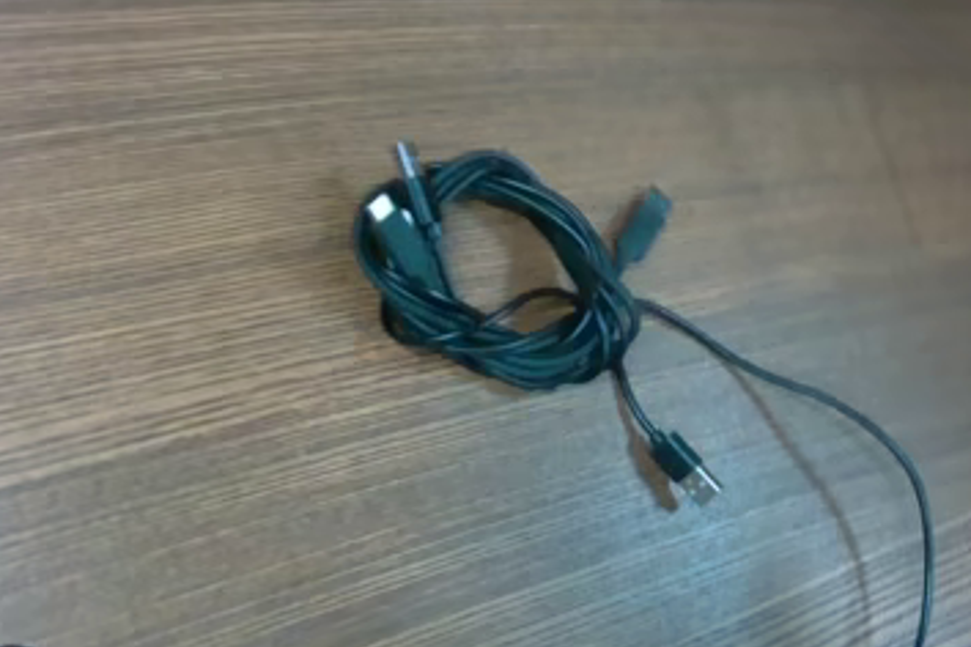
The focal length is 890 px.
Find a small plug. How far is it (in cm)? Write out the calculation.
Position in the image: (678, 459)
Opposite edges: (654, 436), (715, 496)
Span in pixels = sqrt((715 - 654)^2 + (496 - 436)^2) = 86 px
Real span ≈ 3.4 cm
Distance = focal length * real span / span in pixels = 890 * 3.4 / 86 = 35.2 cm
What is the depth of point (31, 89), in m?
0.29
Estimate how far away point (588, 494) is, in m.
0.33
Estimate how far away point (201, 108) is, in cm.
31.0
